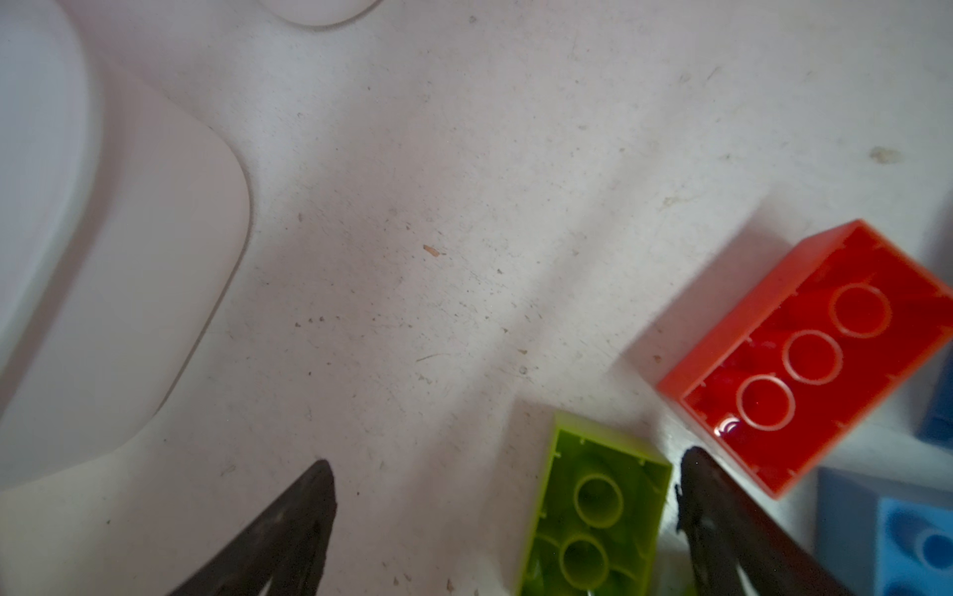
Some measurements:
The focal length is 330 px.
(1) Asked which side of the studs-up blue brick at (x=858, y=522) the on-edge lime green brick at (x=603, y=487) is on, which answer would be the truth, left or right?
a. left
b. right
Solution: a
(2) Seen from the camera, does reaching the studs-up blue brick at (x=858, y=522) from its left put the hand between the on-edge lime green brick at (x=603, y=487) and the studs-up blue brick at (x=858, y=522)?
a. no
b. yes
Solution: b
